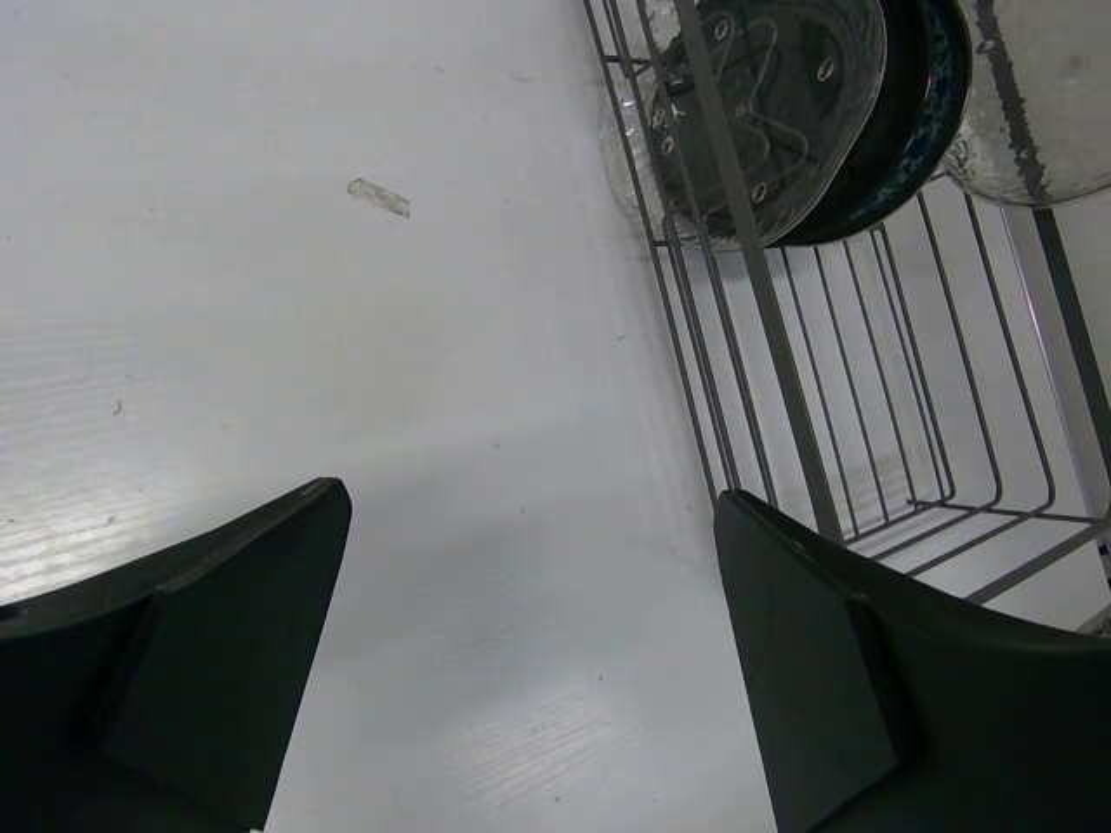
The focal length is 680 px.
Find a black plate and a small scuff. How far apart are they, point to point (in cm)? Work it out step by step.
Black plate: at (868, 188), depth ≈ 32.9 cm
Small scuff: at (379, 196), depth ≈ 32.3 cm
Difference in the image plane ≈ 23.6 cm
Depth difference = 32.9 - 32.3 = 0.6 cm
Distance = √(difference in the image plane² + depth difference²) = √(23.6² + 0.6²) = 23.6 cm
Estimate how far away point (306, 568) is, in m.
0.129
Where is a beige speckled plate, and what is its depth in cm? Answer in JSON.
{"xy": [1059, 96], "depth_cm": 38.6}
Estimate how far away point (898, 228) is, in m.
0.511
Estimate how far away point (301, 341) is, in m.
0.295
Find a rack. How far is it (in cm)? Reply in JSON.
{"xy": [795, 386], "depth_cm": 28.1}
